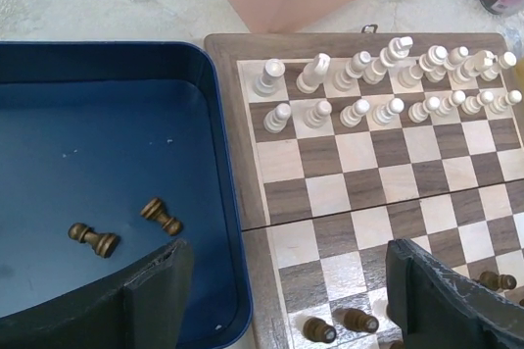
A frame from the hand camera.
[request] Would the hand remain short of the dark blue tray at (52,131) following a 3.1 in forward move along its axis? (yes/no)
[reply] Yes.
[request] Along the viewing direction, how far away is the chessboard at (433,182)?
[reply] 13.4 in.
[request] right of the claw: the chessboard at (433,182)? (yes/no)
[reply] Yes.
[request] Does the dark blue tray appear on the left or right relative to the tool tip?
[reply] Left.
